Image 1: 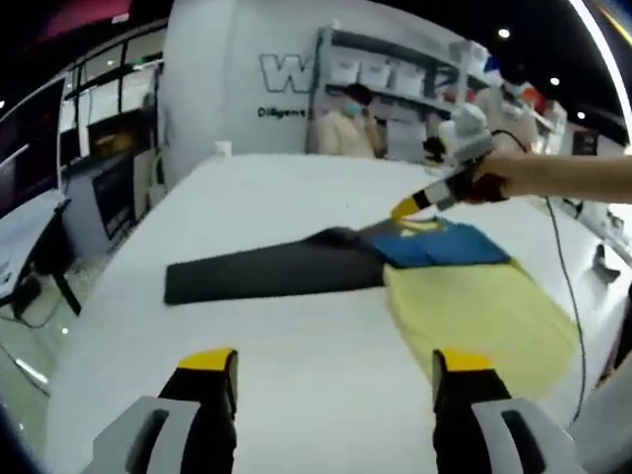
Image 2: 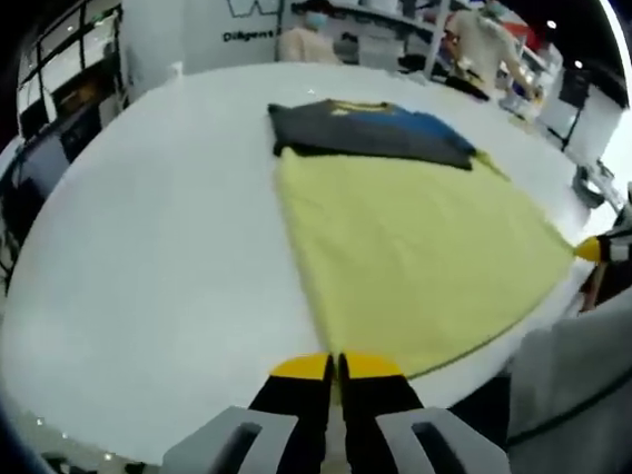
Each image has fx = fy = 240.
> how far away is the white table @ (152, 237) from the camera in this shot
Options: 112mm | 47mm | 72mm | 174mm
174mm
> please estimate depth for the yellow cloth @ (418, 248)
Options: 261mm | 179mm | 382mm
179mm
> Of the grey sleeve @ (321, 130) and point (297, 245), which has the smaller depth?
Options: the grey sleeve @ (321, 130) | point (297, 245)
point (297, 245)
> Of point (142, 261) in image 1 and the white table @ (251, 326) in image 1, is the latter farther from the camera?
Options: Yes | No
No
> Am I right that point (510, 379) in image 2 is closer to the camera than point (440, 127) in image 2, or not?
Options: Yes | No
Yes
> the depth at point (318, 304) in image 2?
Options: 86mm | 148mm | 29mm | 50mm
148mm
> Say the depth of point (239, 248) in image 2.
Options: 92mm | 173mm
173mm
